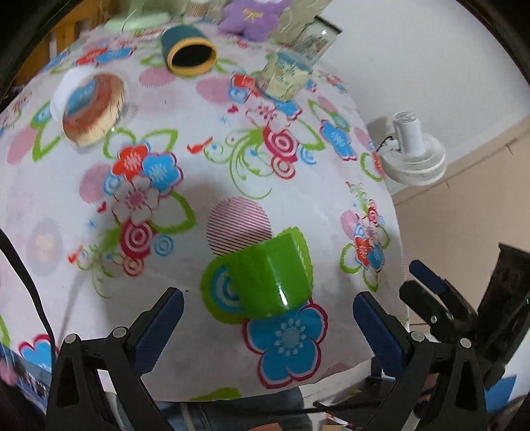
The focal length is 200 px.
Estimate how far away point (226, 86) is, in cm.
22.1
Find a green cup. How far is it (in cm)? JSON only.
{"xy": [269, 278], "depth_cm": 13.0}
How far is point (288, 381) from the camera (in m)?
0.143
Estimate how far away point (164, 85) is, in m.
0.179
